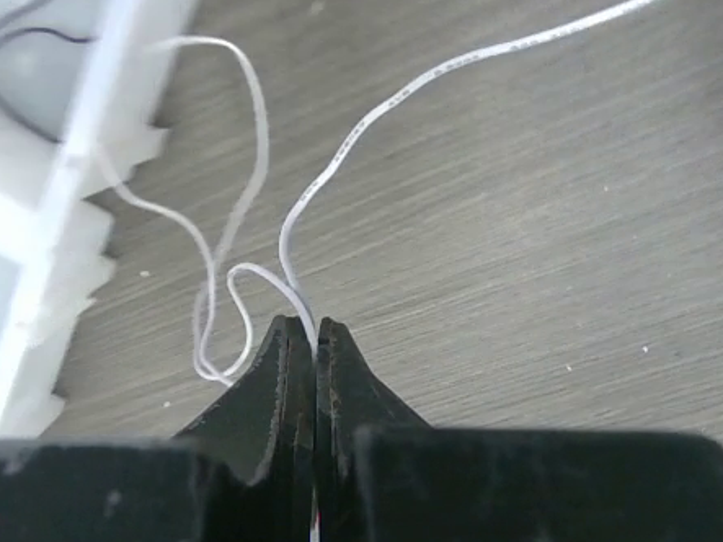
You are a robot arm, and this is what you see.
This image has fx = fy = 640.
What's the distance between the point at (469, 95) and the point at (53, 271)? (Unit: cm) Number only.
18

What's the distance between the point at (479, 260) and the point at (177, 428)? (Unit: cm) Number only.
18

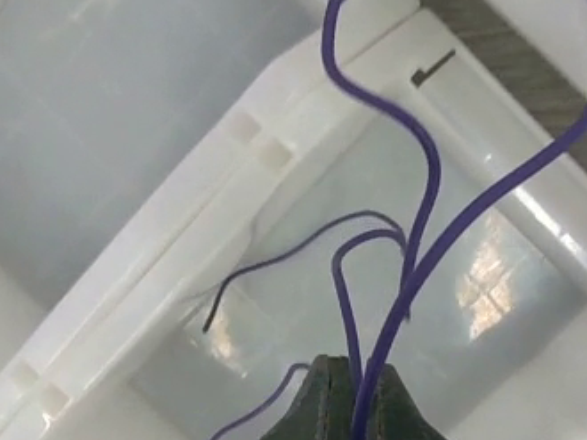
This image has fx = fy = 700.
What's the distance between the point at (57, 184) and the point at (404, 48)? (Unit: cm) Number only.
14

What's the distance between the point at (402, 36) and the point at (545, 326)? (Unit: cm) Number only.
11

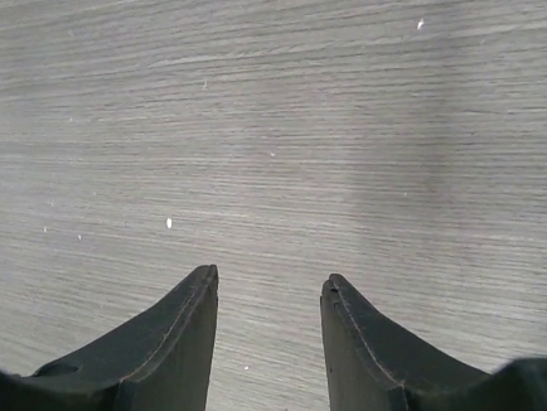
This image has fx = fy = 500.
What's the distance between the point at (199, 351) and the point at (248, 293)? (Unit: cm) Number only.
16

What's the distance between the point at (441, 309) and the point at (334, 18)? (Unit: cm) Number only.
14

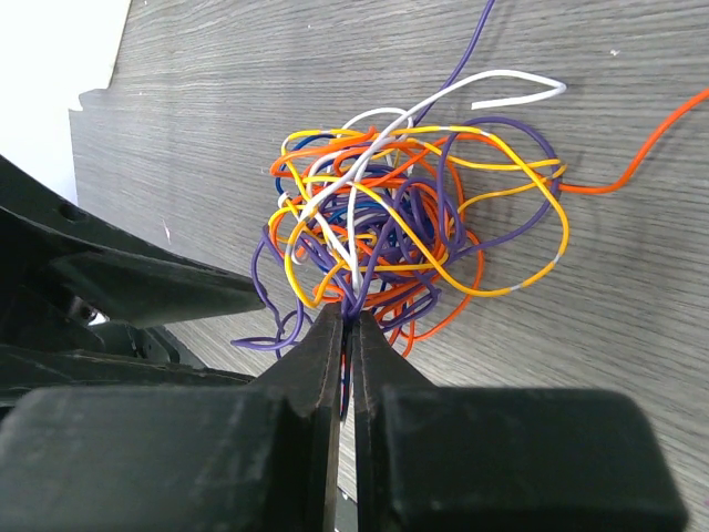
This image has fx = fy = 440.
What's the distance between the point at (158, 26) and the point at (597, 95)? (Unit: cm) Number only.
34

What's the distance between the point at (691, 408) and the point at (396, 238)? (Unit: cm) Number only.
10

